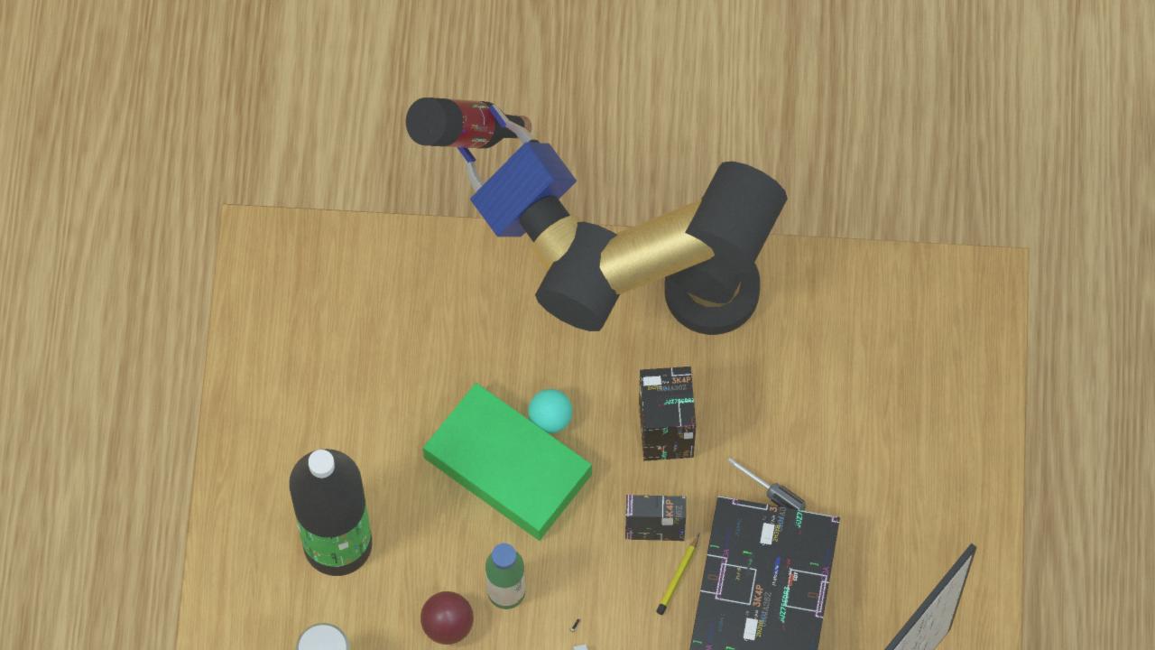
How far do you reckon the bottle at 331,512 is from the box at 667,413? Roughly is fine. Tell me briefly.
Roughly 0.5 m in a straight line.
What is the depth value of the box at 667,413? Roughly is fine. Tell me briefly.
About 4.6 m.
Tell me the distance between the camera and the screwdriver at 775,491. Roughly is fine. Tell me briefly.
Depth: 4.6 m.
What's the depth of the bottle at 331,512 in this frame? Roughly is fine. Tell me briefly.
4.4 m from the camera.
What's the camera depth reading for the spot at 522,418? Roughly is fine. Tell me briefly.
Estimated at 4.7 m.
